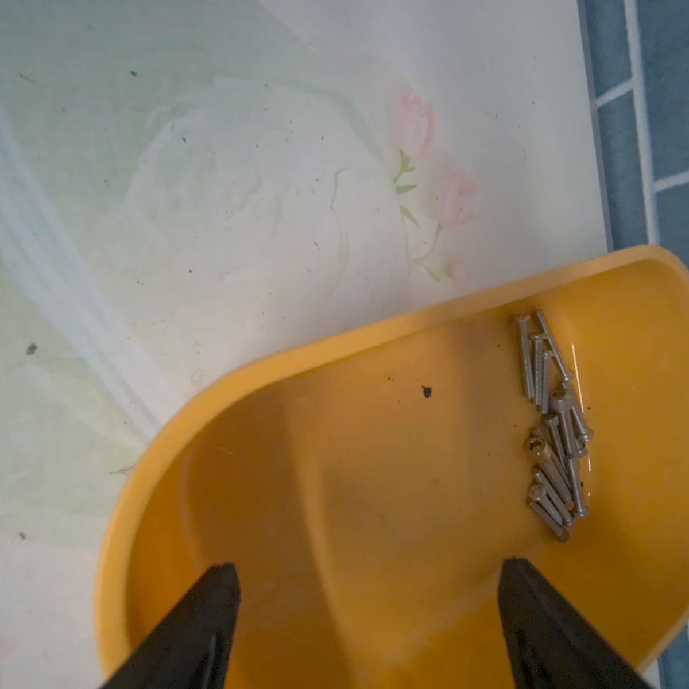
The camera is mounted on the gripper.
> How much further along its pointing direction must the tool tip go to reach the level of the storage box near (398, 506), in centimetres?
7.5 cm.
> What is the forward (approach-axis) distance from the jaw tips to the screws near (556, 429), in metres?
0.119 m.
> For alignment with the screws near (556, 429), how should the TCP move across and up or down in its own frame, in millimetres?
112 mm right / 46 mm down.
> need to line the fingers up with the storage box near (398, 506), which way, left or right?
Right.
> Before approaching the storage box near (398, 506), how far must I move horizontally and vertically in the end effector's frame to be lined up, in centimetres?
1.9 cm right / 5.7 cm down.
